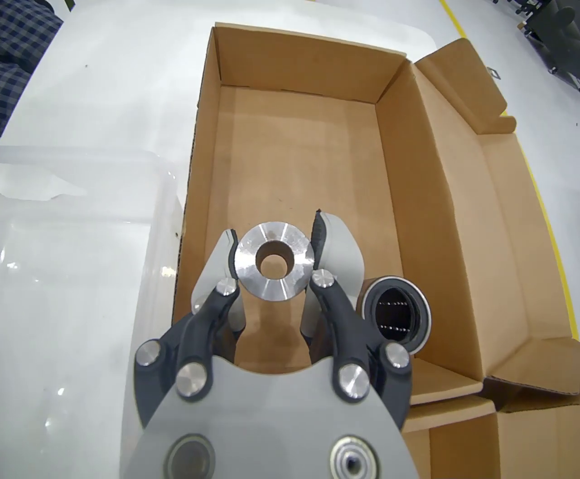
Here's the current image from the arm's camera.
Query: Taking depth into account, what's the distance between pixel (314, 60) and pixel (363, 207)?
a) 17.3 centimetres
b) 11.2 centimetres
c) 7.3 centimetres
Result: a)
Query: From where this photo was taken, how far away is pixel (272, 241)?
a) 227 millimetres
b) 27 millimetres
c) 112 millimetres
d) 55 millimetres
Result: c)
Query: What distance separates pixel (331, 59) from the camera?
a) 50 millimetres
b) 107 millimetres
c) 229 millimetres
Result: c)
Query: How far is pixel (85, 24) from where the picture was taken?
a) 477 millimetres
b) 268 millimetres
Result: b)
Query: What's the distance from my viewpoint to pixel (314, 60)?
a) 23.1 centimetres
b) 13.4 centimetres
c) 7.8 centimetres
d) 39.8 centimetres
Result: a)
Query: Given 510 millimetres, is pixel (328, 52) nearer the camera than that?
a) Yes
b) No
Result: a)
